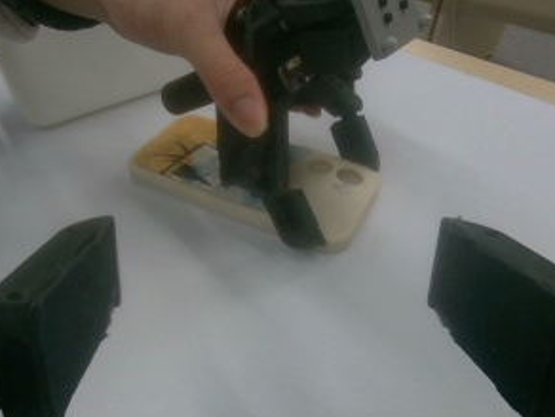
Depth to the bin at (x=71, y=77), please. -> 33cm
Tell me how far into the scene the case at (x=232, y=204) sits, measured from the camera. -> 26cm
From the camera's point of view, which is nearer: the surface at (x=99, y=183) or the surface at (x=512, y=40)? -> the surface at (x=99, y=183)
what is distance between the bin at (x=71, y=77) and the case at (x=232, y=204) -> 19cm
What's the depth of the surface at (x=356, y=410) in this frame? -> 18cm
